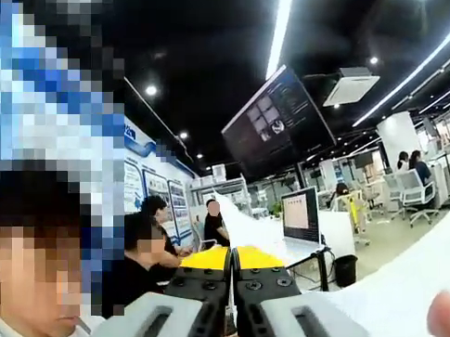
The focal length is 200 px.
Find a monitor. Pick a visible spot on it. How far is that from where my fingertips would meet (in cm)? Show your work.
Where the fingertips would meet: pixel (247, 238), depth ~ 12.8 cm
Monitor: pixel (278, 129), depth ~ 79.5 cm
Ahead = object depth - fingertip depth = 79.5 - 12.8 = 66.7 cm
Right of the fingertips ~ 18.9 cm
Down from the fingertips ~ -18.0 cm
Total distance = sqrt(ahead**2 + right**2 + down**2) = sqrt(66.7**2 + 18.9**2 + (-18.0)**2) = 71.6 cm
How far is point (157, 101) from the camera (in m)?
2.767
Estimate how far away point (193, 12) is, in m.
1.520
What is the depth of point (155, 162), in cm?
317.0
